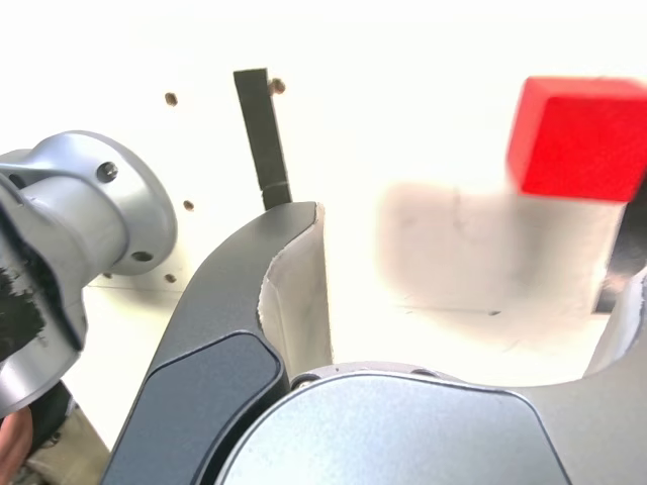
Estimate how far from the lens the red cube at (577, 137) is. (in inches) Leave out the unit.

5.7

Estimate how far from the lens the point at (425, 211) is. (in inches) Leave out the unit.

8.6

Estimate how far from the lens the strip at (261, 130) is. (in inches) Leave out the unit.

8.5

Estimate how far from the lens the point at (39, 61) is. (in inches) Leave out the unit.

8.9

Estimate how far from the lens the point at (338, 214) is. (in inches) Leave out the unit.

9.1

